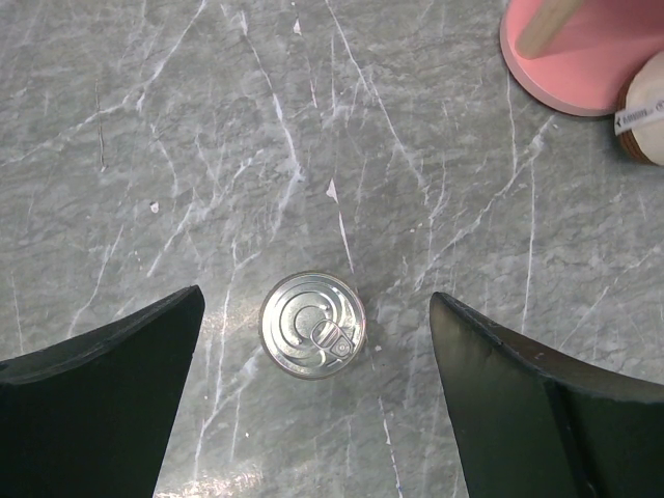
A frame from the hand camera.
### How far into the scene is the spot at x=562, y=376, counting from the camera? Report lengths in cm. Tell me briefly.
The camera sees the spot at x=562, y=376 at a depth of 7.3 centimetres.

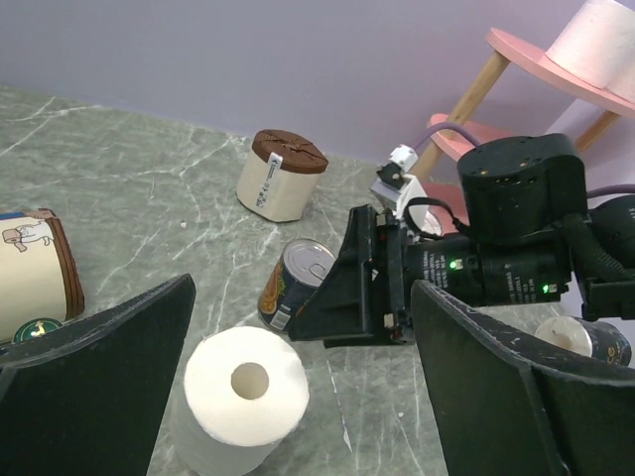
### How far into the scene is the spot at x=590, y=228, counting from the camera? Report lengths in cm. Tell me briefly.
The camera sees the spot at x=590, y=228 at a depth of 23.9 centimetres.

